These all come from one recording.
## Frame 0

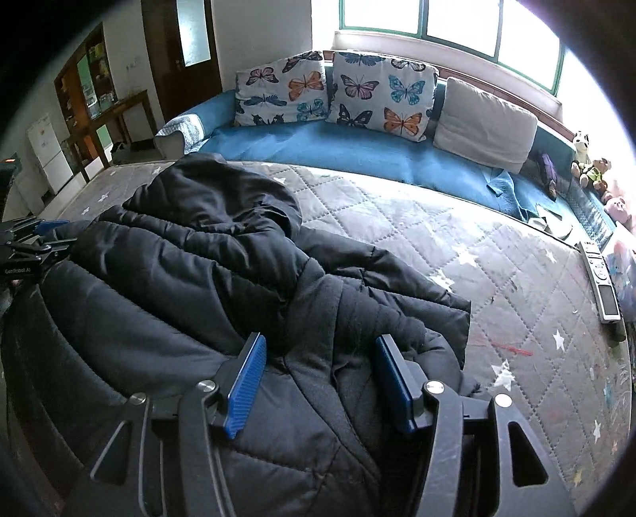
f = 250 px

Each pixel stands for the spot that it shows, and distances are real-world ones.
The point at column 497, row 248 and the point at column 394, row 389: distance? about 8.7 inches
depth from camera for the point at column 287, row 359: about 4.8 inches
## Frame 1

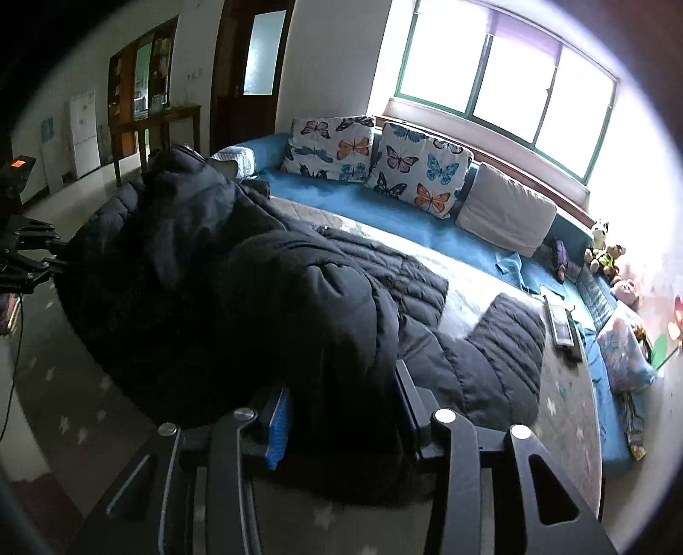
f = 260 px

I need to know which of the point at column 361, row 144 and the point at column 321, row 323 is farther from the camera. the point at column 361, row 144
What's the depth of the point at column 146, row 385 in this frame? about 7.0 inches
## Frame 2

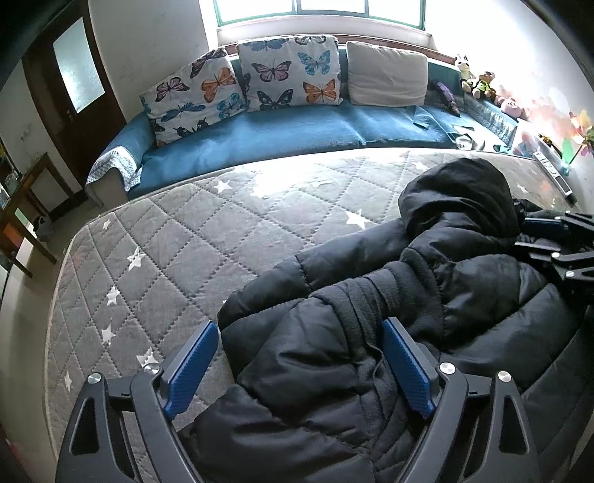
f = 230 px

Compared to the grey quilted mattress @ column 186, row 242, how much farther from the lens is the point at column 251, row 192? about 1.9 inches
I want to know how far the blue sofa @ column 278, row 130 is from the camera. about 49.3 inches
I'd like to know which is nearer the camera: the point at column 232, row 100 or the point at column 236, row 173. the point at column 236, row 173
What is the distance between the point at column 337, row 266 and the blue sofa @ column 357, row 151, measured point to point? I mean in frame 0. about 34.0 inches
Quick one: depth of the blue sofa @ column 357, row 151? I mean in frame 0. about 34.4 inches
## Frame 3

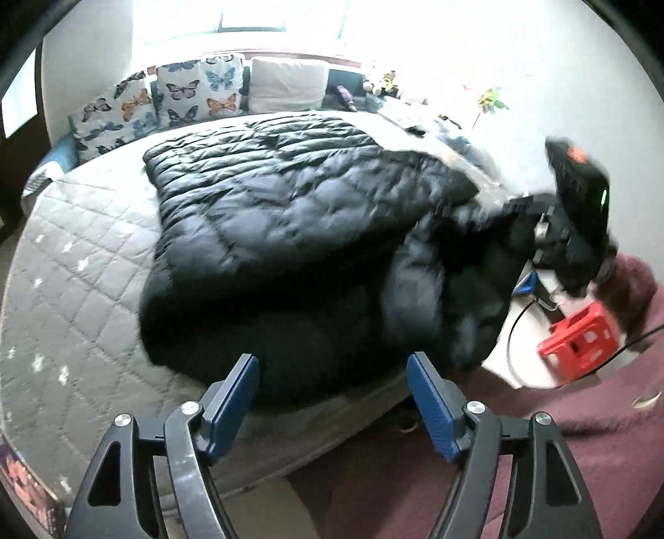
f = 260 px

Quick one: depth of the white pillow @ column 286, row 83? about 68.4 inches
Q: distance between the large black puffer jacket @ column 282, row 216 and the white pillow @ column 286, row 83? about 91.2 inches
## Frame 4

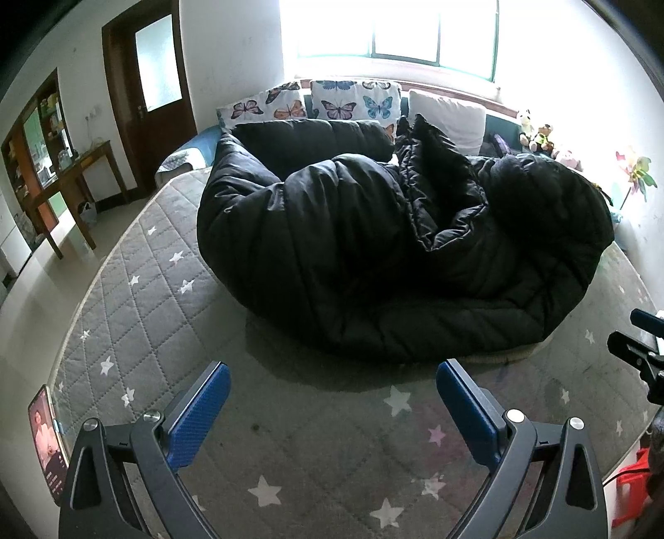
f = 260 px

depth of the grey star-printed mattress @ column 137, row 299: about 12.1 inches
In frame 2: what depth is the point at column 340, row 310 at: about 6.1 inches
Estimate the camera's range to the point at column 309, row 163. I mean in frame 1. about 56.6 inches
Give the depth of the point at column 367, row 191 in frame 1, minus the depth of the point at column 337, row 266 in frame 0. 48.8 inches
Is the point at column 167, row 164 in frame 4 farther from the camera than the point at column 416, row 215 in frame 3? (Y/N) Y
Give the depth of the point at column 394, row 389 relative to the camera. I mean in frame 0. about 3.3 inches
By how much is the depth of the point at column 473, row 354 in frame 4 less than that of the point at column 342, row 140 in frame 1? 44.9 inches
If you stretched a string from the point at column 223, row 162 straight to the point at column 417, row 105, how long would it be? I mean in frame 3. about 88.4 inches
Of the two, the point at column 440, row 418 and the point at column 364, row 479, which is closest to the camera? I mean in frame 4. the point at column 364, row 479
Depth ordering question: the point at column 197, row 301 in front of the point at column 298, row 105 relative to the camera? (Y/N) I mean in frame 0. Y
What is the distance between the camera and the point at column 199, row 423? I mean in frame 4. about 3.0 inches
